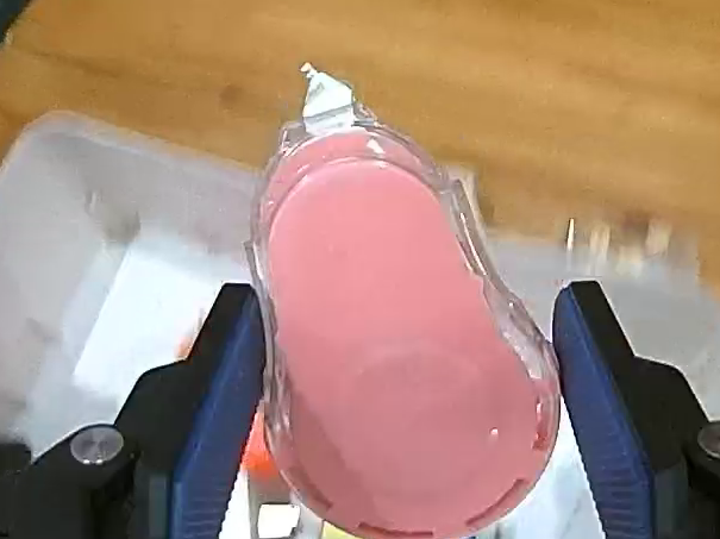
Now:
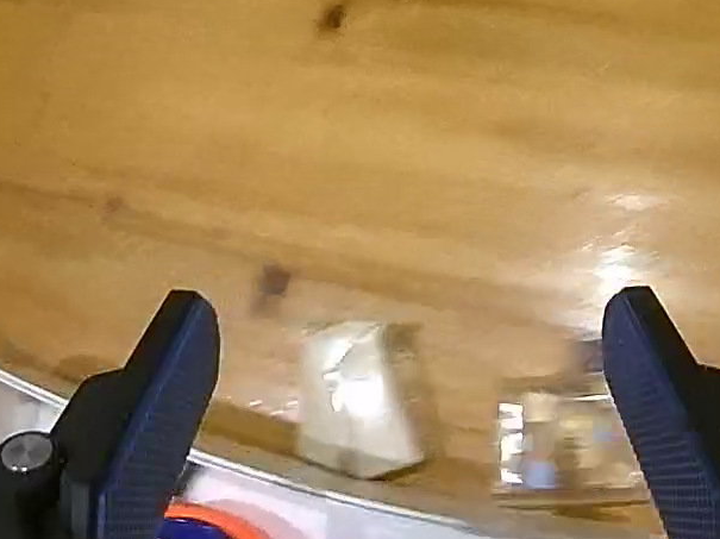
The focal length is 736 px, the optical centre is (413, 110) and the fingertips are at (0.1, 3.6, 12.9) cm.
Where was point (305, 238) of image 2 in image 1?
[401, 123]
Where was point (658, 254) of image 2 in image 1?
[683, 165]
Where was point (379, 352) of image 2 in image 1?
[471, 188]
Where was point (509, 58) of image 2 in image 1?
[576, 22]
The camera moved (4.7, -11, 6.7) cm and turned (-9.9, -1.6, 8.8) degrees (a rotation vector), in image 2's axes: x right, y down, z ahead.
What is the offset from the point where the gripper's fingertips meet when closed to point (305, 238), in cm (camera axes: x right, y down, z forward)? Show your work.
In image 1: (401, 123)
Lens distortion: small
With the camera's turn undone = (401, 123) rotated by (9.9, 1.6, -8.8) degrees = (414, -4)
Disparity in y = -4 - 238 = -242 px
Pixels from centre = -4 - 110 = -114 px
Depth = (focal length * move down - pixels from centre * move ahead) / disparity = (736 * (-11) - (-114) * 6.7) / (-242) = (-8096 - (-763.8)) / (-242) = -7332.2 / (-242) = 30.3 cm
Right of the camera ≈ -4.6 cm
Down from the camera ≈ 5.4 cm
Offset = (right, down, depth) - fingertips = (-4.6, 5.4, 30.3) - (0.1, 3.6, 12.9) = (-4.7, 1.8, 17.4) cm
Between the fingers? no
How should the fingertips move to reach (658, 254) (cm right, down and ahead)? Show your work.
In image 1: (683, 165)
Lens distortion: large, but it mostly cancels out here
With the camera's turn undone = (683, 165) rotated by (9.9, 1.6, -8.8) degrees = (704, -7)
Disparity in y = -7 - 254 = -261 px
Pixels from centre = -7 - 110 = -117 px
Depth = (focal length * move down - pixels from centre * move ahead) / disparity = (736 * (-11) - (-117) * 6.7) / (-261) = (-8096 - (-783.9)) / (-261) = -7312.1 / (-261) = 28.0 cm
Right of the camera ≈ 9.8 cm
Down from the camera ≈ 5.7 cm
Offset = (right, down, depth) - fingertips = (9.8, 5.7, 28.0) - (0.1, 3.6, 12.9) = (9.7, 2.1, 15.1) cm
Between the fingers? no
